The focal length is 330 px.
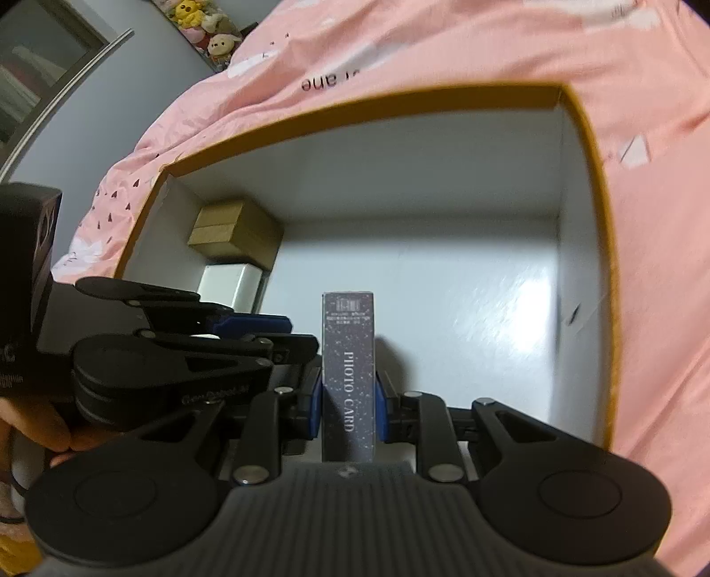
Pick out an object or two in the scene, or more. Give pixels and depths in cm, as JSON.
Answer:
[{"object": "box floor", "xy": [466, 289], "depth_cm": 20.9}]

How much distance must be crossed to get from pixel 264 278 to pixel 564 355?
0.241 m

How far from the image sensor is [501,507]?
45 mm

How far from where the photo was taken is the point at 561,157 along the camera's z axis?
13.9 cm

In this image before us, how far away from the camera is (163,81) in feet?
4.228

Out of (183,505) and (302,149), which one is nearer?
(183,505)

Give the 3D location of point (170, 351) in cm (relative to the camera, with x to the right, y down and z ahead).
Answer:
(-7.3, 2.1, 12.1)

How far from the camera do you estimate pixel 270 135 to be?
0.186 metres

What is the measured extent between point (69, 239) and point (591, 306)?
61.92 inches

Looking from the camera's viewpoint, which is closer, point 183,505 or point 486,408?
point 183,505

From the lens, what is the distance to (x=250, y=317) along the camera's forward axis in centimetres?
20.4

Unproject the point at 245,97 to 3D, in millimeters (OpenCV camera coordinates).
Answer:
(-150, -290, 399)

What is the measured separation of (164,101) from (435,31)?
5.461 ft

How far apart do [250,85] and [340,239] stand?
0.316 metres

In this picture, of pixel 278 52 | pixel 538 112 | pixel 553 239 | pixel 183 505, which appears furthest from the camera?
pixel 278 52

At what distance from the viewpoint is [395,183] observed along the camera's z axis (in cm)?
20.9

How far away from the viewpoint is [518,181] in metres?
0.171

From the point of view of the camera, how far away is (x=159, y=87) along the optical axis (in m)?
1.277
